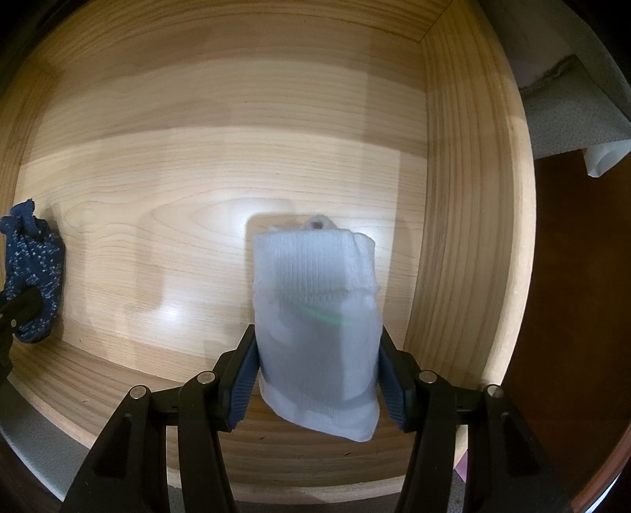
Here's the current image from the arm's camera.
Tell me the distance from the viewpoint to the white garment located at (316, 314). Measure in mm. 76 millimeters
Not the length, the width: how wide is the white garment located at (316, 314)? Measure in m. 0.046 meters
